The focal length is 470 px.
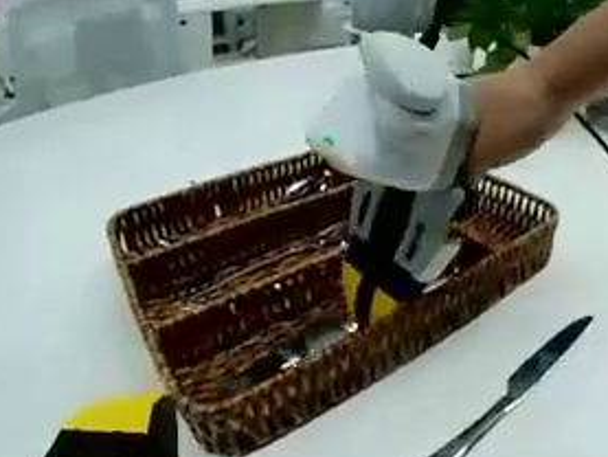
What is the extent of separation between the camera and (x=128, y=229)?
1.391 feet

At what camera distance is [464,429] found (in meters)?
0.26

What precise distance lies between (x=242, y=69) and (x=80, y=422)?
3.430ft

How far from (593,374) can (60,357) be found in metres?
0.41

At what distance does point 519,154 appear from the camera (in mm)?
236

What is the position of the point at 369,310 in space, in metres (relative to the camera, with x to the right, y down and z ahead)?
(0.044, 0.057, 0.313)

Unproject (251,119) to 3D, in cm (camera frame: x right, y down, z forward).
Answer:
(-9.0, -17.2, 74.2)

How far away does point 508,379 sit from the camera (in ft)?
0.93

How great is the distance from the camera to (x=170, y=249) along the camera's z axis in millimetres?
369

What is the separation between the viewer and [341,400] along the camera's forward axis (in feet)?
0.94

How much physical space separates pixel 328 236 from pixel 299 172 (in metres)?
0.09

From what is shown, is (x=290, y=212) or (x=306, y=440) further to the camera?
(x=290, y=212)

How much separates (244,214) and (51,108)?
0.73 metres

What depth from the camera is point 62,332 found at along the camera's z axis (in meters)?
0.36

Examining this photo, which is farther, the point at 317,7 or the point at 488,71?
the point at 317,7

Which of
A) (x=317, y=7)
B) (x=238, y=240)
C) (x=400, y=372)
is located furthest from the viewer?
(x=317, y=7)

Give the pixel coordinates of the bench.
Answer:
[38, 271]

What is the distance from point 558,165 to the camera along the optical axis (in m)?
0.55
